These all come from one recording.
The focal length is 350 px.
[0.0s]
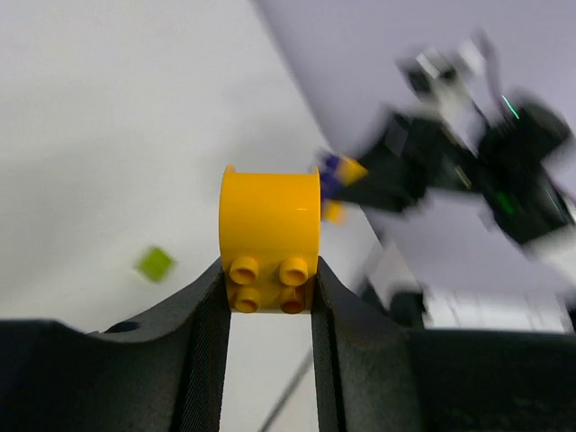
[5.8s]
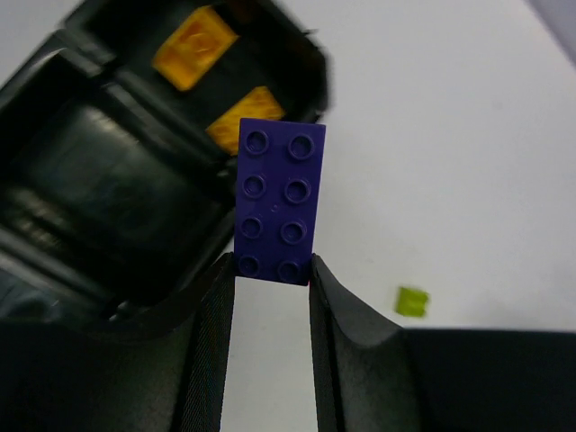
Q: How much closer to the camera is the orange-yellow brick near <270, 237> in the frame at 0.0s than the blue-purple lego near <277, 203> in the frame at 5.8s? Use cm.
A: 2.1 centimeters
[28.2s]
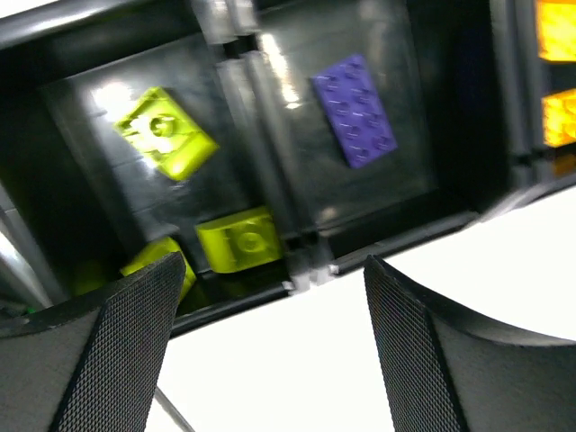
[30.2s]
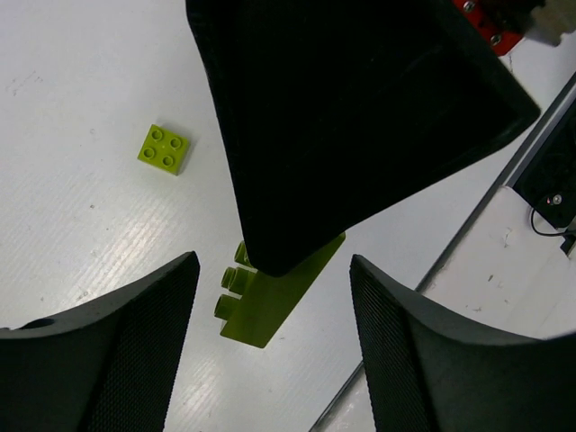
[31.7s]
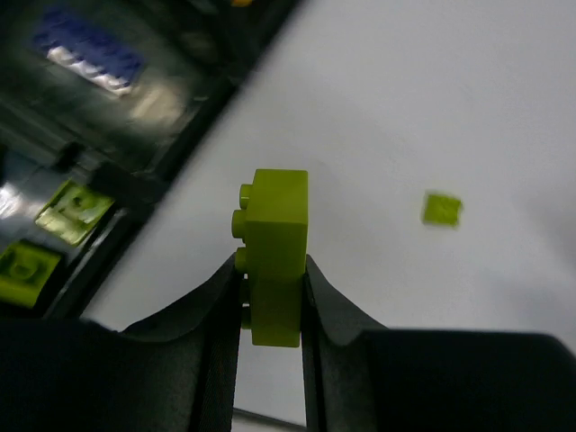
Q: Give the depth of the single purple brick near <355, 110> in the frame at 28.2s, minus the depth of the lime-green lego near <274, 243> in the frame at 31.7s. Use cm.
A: 11.0 centimeters
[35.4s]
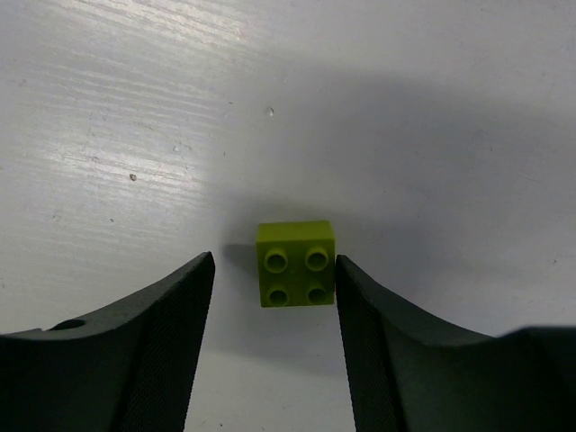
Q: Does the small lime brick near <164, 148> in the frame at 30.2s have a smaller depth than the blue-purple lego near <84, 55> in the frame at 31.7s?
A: no
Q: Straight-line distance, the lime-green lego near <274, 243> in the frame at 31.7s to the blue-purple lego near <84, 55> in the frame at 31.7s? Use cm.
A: 22.2 centimeters
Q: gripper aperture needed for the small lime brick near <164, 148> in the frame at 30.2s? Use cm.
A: 3.5 centimeters
